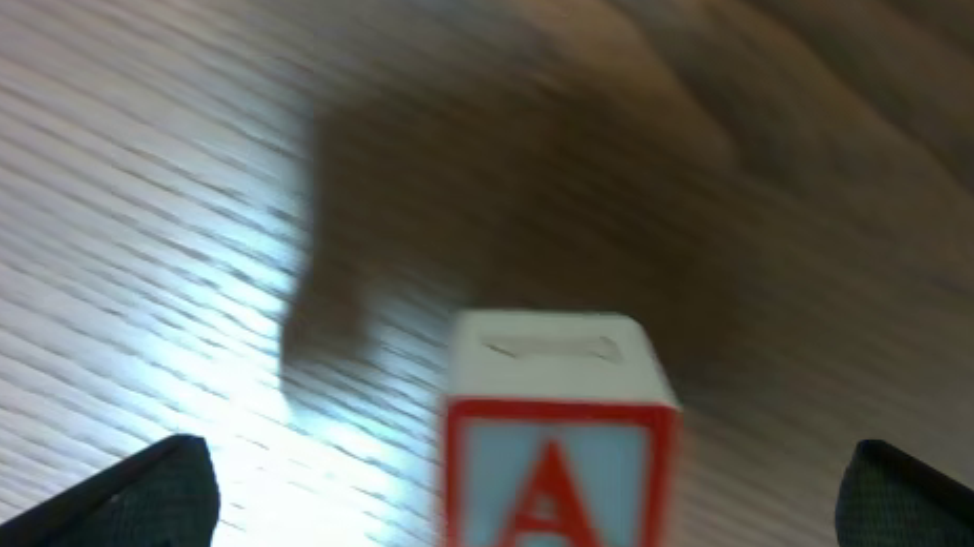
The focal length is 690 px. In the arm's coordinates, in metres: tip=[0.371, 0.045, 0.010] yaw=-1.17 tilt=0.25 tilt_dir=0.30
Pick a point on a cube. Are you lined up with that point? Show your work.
Cube: at (560, 404)
Spot straight below the gripper: (513, 476)
Offset right in the picture ≈ 0.006 m
Offset up in the picture ≈ 0.015 m
Picture right, in the arm's axes = (cos(yaw), sin(yaw)) = (cos(-1.17), sin(-1.17)) = (0.390, -0.921)
Picture up, in the arm's axes = (-sin(yaw), cos(yaw)) = (0.921, 0.390)
Move = offset right × picture right + offset up × picture up = 0.006 × (0.390, -0.921) + 0.015 × (0.921, 0.390) = (0.016, 0.000) m
Goal = tip + move = (0.371, 0.045) + (0.016, 0.000) = (0.387, 0.045) m
Distance to move = √(0.016² + 0.000²) = 0.016 m
Lined up (within 0.02 m)? 0.016 < 0.02, so yes
